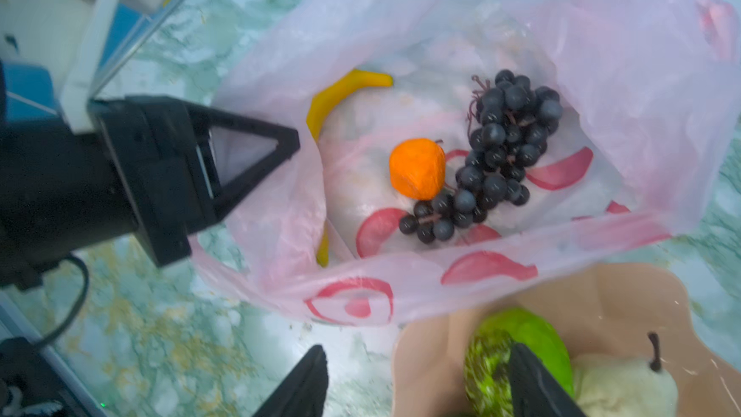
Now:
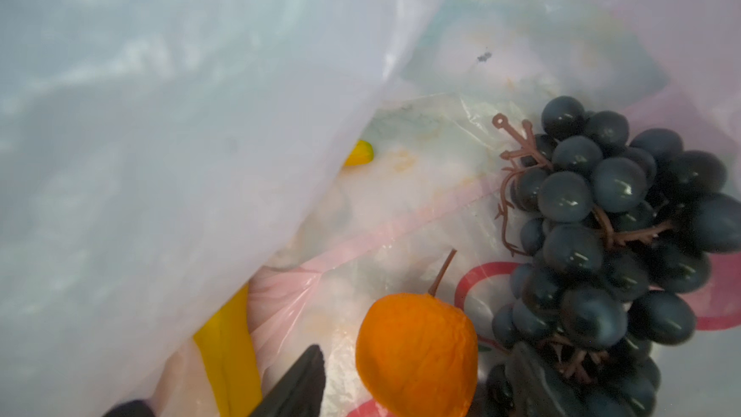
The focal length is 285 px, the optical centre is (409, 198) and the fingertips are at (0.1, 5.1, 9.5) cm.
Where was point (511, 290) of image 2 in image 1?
[464, 162]
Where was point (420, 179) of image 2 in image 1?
[414, 110]
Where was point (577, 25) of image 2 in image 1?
[500, 43]
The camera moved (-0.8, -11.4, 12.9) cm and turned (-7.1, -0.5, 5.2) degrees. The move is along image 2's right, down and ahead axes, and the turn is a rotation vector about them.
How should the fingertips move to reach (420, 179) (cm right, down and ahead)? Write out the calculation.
In image 1: (414, 110)
Lens distortion: small, but non-square pixels can throw off triangulation
Depth by eye: about 15.9 cm
Right of the camera = (x - centre x) * depth / focal length = (420 - 409) * 15.9 / 285 = 0.6 cm
Down from the camera = (y - centre y) * depth / focal length = (179 - 198) * 15.9 / 285 = -1.1 cm
Offset = (right, down, depth) - fingertips = (0.6, -1.1, 15.9) - (0.1, 5.1, 9.5) = (0.5, -6.2, 6.4) cm
Between the fingers? no
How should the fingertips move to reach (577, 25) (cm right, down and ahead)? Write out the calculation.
In image 1: (500, 43)
Lens distortion: small
Corrected for the turn = (500, 43) rotated by (7.1, 0.5, -5.2) degrees = (493, -16)
Disparity in x = 493 - 577 = -84 px
Pixels from centre = 493 - 409 = 84 px
Depth = (focal length * move right - pixels from centre * move ahead) / disparity = (285 * (-0.8) - 84 * 12.9) / (-84) = (-228 - 1083.6) / (-84) = -1311.6 / (-84) = 15.6 cm
Right of the camera: about 9.2 cm
Down from the camera: about -8.9 cm
Offset = (right, down, depth) - fingertips = (9.2, -8.9, 15.6) - (0.1, 5.1, 9.5) = (9.1, -14.0, 6.1) cm
Between the fingers? no
